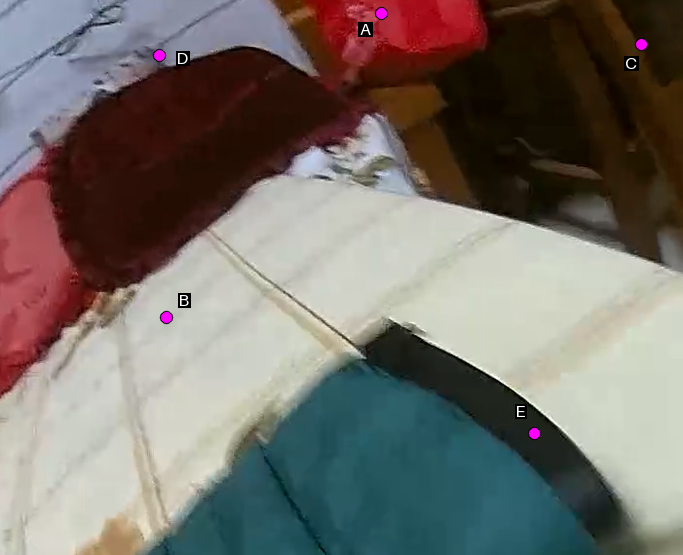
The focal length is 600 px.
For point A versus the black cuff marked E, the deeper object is point A.
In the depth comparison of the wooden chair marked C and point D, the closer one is the wooden chair marked C.
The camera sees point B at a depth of 46.8 cm.
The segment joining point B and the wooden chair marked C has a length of 71.7 cm.
